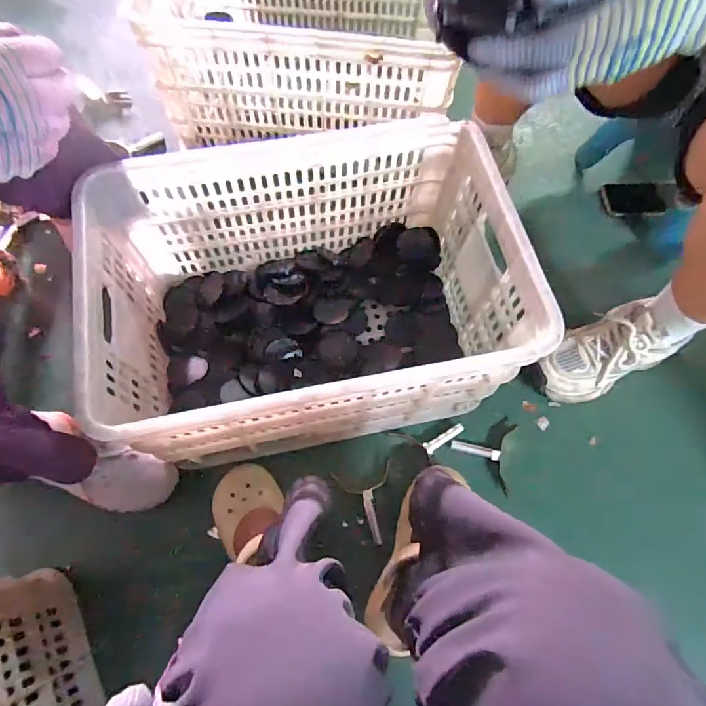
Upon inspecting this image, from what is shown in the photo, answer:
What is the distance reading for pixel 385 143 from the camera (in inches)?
25.99

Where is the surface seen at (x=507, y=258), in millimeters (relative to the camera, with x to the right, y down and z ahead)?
(201, -124, 606)

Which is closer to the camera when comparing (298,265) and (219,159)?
(219,159)

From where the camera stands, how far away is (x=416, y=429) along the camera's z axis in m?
0.783

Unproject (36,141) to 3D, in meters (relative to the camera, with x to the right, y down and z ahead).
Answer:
(-0.243, -0.162, 0.344)

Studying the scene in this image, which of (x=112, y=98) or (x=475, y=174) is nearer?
(x=475, y=174)

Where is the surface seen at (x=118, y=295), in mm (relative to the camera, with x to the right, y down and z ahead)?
(-320, -78, 618)

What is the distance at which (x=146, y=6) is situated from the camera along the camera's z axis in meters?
0.833

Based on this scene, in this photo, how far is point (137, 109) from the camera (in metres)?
1.052

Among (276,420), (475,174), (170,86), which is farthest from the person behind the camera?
(170,86)

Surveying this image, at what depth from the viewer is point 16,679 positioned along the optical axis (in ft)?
1.717

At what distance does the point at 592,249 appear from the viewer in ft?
3.438

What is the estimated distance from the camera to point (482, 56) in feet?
1.116

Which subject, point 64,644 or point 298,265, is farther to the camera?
point 298,265

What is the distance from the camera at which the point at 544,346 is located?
1.753 feet

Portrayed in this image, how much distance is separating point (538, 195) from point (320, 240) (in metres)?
0.575

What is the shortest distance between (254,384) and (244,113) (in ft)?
1.756

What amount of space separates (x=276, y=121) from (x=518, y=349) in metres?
0.654

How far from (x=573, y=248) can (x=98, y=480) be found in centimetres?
106.2

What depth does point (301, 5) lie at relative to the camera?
103.0cm

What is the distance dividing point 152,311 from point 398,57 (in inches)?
22.72

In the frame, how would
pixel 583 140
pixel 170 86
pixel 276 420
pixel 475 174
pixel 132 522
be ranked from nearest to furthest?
pixel 276 420 → pixel 475 174 → pixel 132 522 → pixel 170 86 → pixel 583 140

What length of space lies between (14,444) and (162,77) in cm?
66.5
